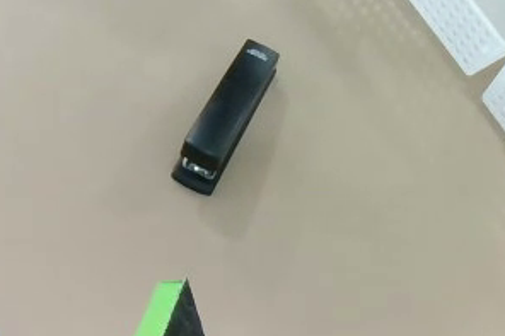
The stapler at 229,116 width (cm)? Close to 3.2 centimeters.
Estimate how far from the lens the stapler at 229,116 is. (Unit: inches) About 16.6 inches from the camera.
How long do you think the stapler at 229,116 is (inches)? Maybe 4.7 inches.
